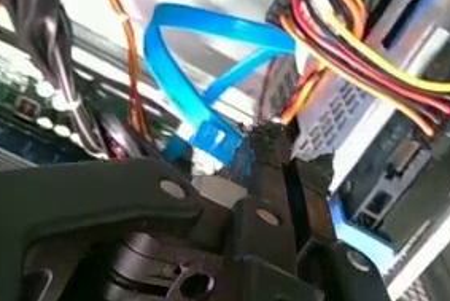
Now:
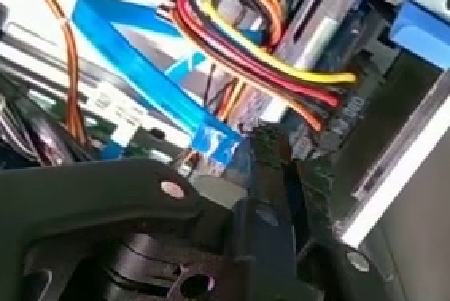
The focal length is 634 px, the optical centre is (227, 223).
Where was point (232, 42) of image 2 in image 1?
[352, 49]
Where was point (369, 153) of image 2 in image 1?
out of view
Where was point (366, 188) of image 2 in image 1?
out of view
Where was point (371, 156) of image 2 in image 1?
out of view
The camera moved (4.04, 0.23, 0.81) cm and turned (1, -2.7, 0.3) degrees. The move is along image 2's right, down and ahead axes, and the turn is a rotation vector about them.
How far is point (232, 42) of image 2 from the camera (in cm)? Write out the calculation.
Same point in image 1: (352, 49)
Lens distortion: small
Without the rotation = (352, 49) rotated by (-1, 2.7, -0.3) degrees = (382, 58)
Shift in x = 382 - 232 = 150 px
Pixels from centre = 382 - 227 = 155 px
Depth = (focal length × move right - pixels from centre × move ahead) / shift = (634 × 4.04 - 155 × 0.81) / 150 = (2561.36 - 125.55) / 150 = 2435.81 / 150 = 16.2 cm
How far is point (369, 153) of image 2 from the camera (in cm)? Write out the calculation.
Same point in image 1: out of view, so can't triangulate
Estimated depth ≈ 17.5 cm
